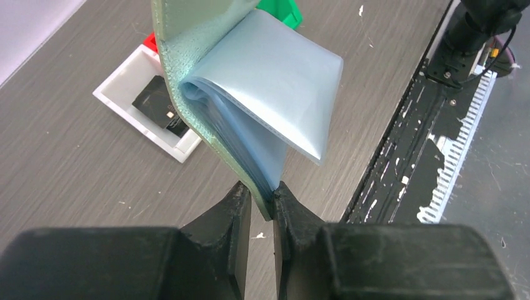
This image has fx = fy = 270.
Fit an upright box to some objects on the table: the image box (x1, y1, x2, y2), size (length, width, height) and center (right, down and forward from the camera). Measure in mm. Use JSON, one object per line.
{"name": "white plastic tray", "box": [92, 44, 201, 163], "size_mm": [181, 121, 78], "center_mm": [-174, -76, 471]}

